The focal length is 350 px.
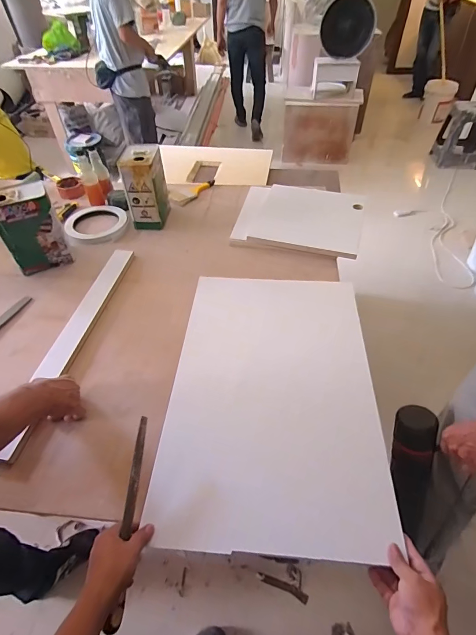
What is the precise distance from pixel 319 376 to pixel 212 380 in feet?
0.770

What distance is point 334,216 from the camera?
1168 mm

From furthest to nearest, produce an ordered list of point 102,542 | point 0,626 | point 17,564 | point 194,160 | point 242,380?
point 194,160
point 0,626
point 17,564
point 242,380
point 102,542

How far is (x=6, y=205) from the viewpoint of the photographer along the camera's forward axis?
36.19 inches

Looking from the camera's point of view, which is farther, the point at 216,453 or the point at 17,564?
the point at 17,564

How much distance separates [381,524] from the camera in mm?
588

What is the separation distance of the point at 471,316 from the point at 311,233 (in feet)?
4.949

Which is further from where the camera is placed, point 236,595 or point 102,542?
point 236,595

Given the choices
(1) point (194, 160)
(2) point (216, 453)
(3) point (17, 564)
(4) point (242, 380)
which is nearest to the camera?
(2) point (216, 453)

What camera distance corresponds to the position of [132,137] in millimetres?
2448

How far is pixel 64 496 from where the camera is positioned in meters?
0.632

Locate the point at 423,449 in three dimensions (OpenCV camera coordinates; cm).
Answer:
(40.1, 28.5, 75.3)

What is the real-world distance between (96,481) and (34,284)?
64.9 centimetres

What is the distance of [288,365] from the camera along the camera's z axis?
2.573 ft

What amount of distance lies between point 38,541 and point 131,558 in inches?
39.45

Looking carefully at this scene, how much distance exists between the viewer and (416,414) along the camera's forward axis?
754 millimetres

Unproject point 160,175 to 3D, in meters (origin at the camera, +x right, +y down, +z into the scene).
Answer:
(-0.254, -0.466, 1.146)

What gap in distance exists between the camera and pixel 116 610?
50.2 centimetres

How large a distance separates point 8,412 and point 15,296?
1.827 feet

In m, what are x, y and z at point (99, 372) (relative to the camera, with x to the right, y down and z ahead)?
(-0.323, 0.129, 0.816)

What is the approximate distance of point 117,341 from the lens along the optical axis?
34.52 inches

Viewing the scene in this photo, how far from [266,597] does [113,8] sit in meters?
2.921

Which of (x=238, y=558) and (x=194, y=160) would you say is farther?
(x=194, y=160)
